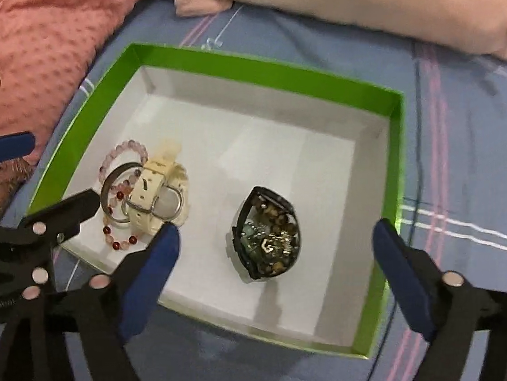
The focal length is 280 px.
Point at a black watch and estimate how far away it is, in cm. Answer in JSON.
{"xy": [269, 217], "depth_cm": 21.7}
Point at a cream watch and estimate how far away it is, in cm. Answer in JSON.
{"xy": [157, 185], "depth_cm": 19.1}
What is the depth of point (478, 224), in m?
0.232
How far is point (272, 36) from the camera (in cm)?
36.3
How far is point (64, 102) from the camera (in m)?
0.278
